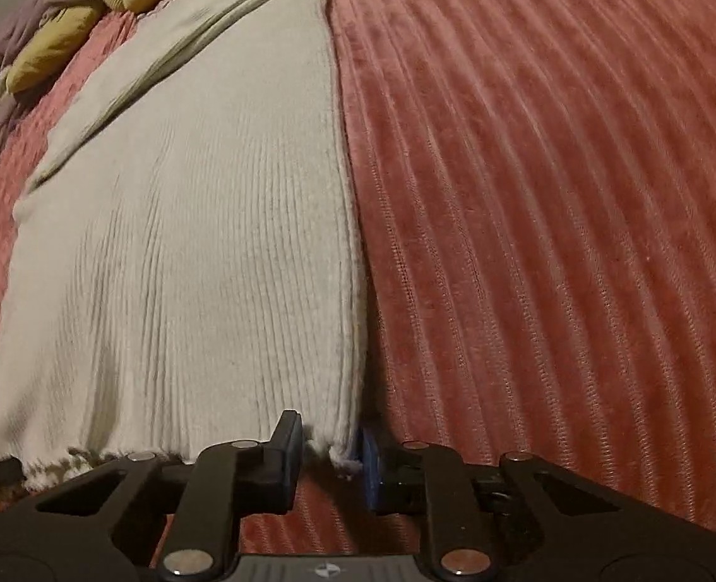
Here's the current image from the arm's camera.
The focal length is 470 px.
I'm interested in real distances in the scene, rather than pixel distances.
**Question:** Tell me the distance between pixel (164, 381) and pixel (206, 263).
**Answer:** About 2.4 inches

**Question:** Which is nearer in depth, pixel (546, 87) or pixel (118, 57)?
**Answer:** Pixel (546, 87)

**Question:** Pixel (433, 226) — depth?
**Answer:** About 6.4 inches

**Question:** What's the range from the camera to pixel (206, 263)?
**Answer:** About 8.3 inches

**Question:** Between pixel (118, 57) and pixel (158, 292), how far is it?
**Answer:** About 17.4 inches

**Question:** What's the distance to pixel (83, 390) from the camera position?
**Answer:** About 9.4 inches

